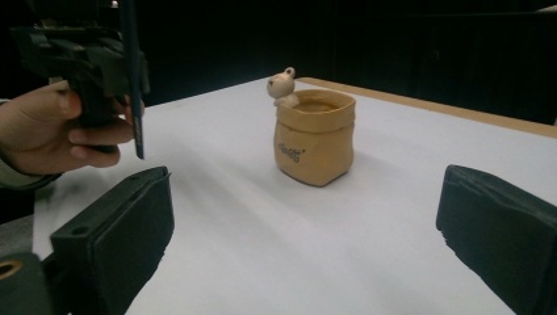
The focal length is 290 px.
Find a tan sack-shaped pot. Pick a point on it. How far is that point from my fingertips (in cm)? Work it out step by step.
Where the fingertips would meet: pixel (300, 173), depth ≈ 11.2 cm
Tan sack-shaped pot: pixel (314, 129), depth ≈ 25.5 cm
Forward = object depth - fingertip depth = 25.5 - 11.2 = 14.3 cm
Right of the fingertips ≈ 2.4 cm
Down from the fingertips ≈ -3.1 cm
Distance = √(forward² + right² + down²) = √(14.3² + 2.4² + (-3.1)²) = 14.8 cm
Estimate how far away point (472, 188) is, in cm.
7.7
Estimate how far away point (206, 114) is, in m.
0.506
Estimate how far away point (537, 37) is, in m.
1.516
